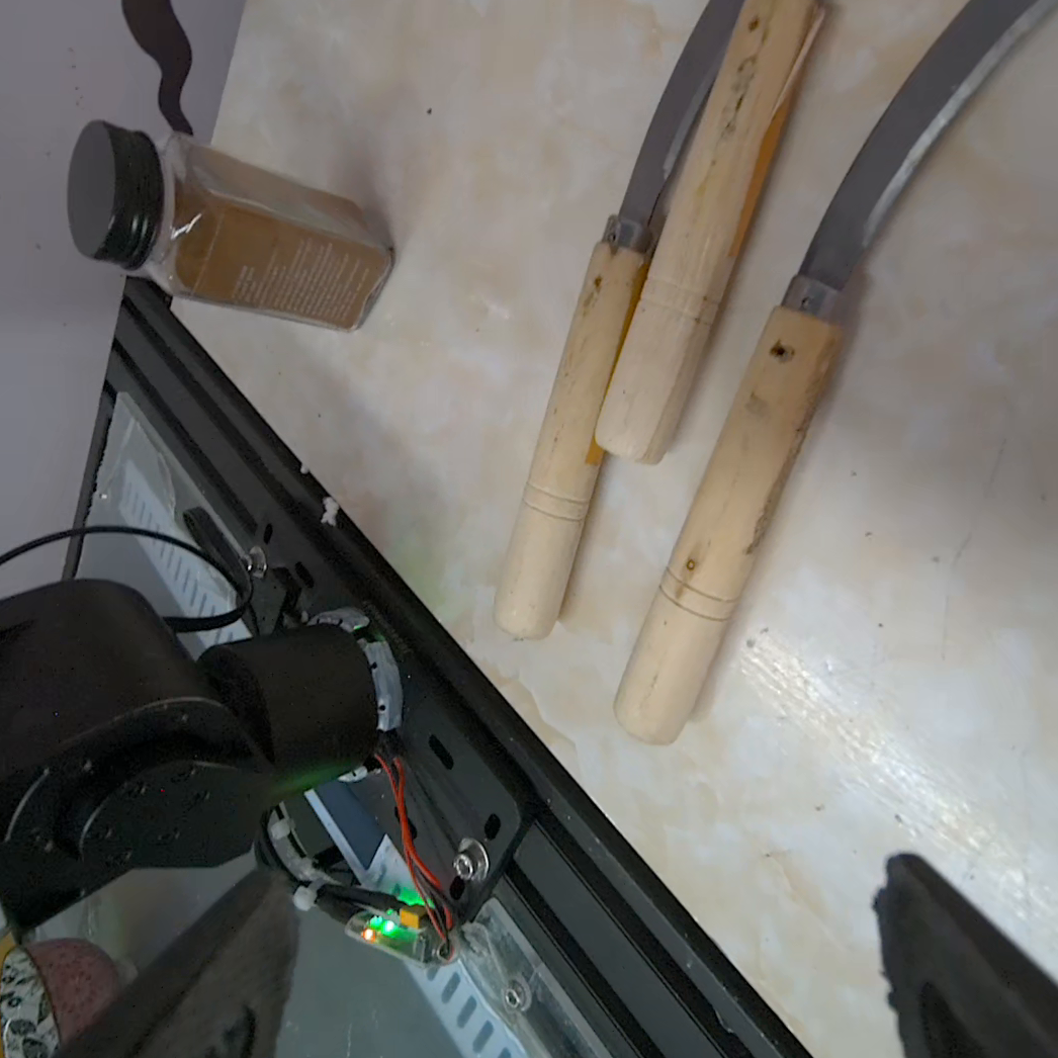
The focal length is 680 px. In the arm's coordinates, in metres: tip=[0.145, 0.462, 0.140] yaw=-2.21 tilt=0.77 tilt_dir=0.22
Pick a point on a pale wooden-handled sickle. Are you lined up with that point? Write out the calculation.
Pale wooden-handled sickle: at (788, 372)
Spot straight below the gripper: (849, 717)
Offset right in the image: about -0.010 m
Offset up in the image: about 0.090 m
Image right, in the arm's axes = (cos(yaw), sin(yaw)) = (cos(-2.21), sin(-2.21)) = (-0.597, -0.803)
Image up, in the arm's axes = (-sin(yaw), cos(yaw)) = (0.803, -0.597)
Move = offset right * image right + offset up * image up = -0.010 * (-0.597, -0.803) + 0.090 * (0.803, -0.597) = (0.078, -0.046) m
Goal = tip + move = (0.145, 0.462) + (0.078, -0.046) = (0.223, 0.416) m
Distance to move = sqrt(0.078^2 + (-0.046)^2) = 0.091 m
Lined up (within 0.02 m)? 0.091 >= 0.02, so no
